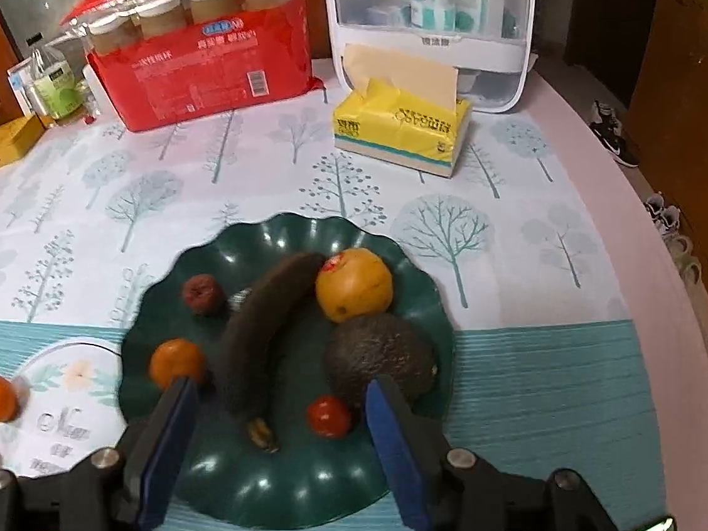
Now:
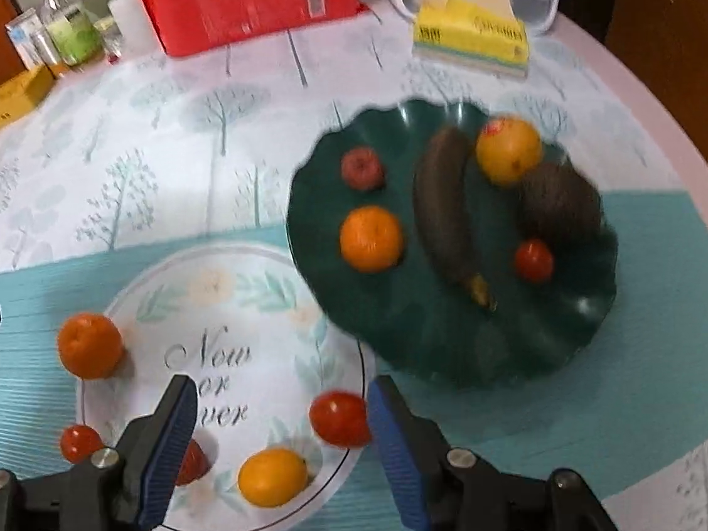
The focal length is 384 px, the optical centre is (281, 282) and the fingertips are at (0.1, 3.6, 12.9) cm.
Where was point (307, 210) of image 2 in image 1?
[145, 328]
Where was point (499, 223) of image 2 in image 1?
[316, 366]
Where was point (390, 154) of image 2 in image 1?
[248, 272]
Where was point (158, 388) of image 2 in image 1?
[31, 442]
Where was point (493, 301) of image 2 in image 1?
[273, 447]
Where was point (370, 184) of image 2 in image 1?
[202, 311]
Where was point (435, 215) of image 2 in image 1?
[225, 361]
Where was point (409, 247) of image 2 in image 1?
[214, 379]
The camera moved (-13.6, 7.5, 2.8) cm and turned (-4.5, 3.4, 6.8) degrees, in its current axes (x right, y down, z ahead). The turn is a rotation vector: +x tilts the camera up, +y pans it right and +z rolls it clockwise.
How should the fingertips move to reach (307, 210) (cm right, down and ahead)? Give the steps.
Same point in image 1: (145, 328)
Lens distortion: small
With the camera's turn undone = (145, 328) rotated by (4.5, -3.4, -6.8) degrees = (125, 316)
Shift in x = 125 - 307 = -182 px
Pixels from centre = 125 - 281 = -156 px
Depth = (focal length * move right - pixels from centre * move ahead) / shift = (384 * (-13.6) - (-156) * 2.8) / (-182) = (-5222.4 - (-436.8)) / (-182) = -4785.6 / (-182) = 26.3 cm
Right of the camera = (x - centre x) * depth / focal length = (307 - 281) * 26.3 / 384 = 1.8 cm
Down from the camera = (y - centre y) * depth / focal length = (210 - 282) * 26.3 / 384 = -4.9 cm
From the fingertips = (right, down, depth) - fingertips = (1.8, -4.9, 26.3) - (0.1, 3.6, 12.9) = (1.7, -8.5, 13.4) cm
Between the fingers? no
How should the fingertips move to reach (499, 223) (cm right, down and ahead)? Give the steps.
Same point in image 1: (316, 366)
Lens distortion: too large to triangulate
Depth ~ 23.8 cm
Right of the camera ~ 15.5 cm
Down from the camera ~ -4.2 cm
From the fingertips = (right, down, depth) - fingertips = (15.5, -4.2, 23.8) - (0.1, 3.6, 12.9) = (15.4, -7.8, 10.9) cm
Between the fingers? no
